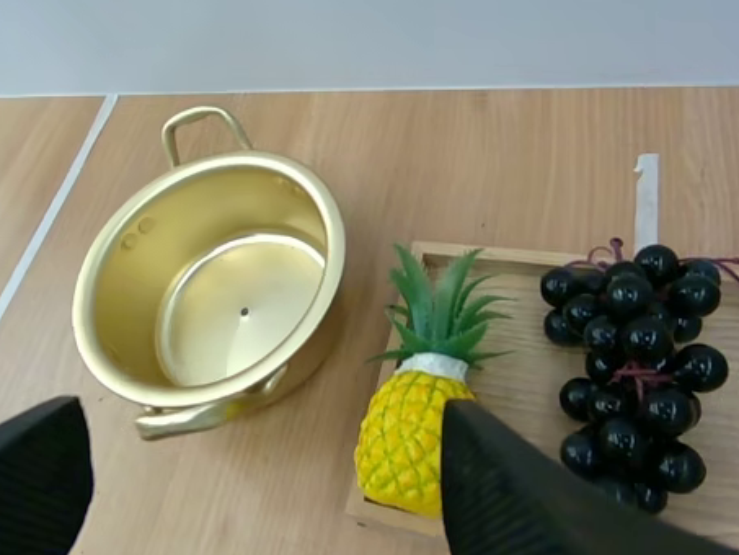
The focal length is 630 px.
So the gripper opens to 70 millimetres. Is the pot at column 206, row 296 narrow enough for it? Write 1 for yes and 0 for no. 0
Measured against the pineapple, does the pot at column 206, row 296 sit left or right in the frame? left
